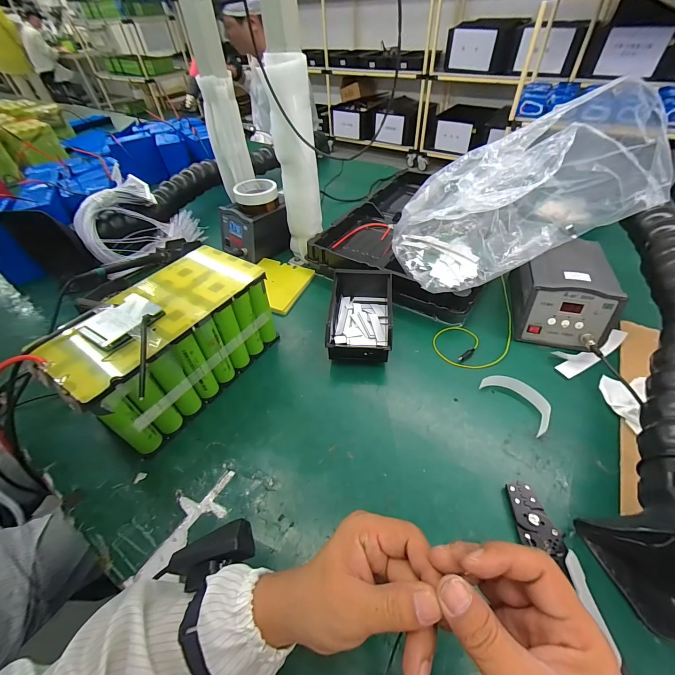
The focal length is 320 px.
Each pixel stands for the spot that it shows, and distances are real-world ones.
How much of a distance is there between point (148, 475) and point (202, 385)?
13.0 centimetres

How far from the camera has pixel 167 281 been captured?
1.543 feet

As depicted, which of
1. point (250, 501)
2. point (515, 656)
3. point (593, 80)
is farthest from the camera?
point (593, 80)

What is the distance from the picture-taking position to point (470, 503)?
0.373 metres

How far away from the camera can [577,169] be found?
503mm

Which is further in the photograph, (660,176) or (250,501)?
(660,176)

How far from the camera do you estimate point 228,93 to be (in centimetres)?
65.0

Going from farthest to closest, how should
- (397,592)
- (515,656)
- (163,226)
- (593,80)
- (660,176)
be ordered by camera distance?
(593,80) > (163,226) > (660,176) > (397,592) > (515,656)

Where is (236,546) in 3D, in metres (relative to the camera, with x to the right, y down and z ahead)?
(-0.088, 0.183, 0.274)

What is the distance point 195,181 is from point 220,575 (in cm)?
98.8

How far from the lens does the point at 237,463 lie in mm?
416

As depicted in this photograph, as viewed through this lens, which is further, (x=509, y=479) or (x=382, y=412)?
(x=382, y=412)

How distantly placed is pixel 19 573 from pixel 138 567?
280 mm

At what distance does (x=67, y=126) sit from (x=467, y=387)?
2297 millimetres

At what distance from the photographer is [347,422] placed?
45.1 centimetres

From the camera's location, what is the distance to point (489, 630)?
0.164 m

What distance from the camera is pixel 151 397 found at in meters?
0.391

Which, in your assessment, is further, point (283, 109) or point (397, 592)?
point (283, 109)

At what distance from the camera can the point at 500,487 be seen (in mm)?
383

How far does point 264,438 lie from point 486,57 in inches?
104.36

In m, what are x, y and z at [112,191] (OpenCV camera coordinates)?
(-0.531, -0.342, 0.752)

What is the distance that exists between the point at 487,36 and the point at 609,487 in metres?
2.567

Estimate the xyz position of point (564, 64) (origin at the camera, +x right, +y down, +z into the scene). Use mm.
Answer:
(1302, -1562, 1828)
